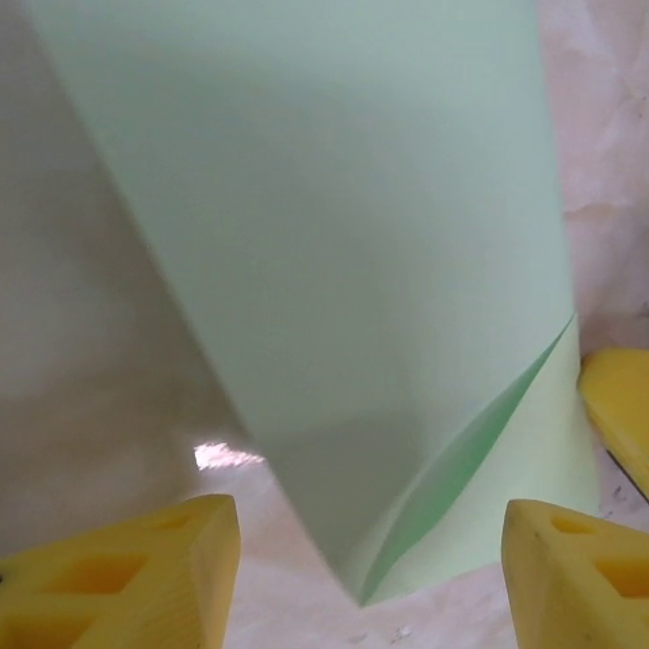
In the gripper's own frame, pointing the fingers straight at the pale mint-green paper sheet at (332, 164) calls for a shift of 0.01 meters left and 0.06 meters up.
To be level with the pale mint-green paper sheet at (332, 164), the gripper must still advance 0.03 meters.
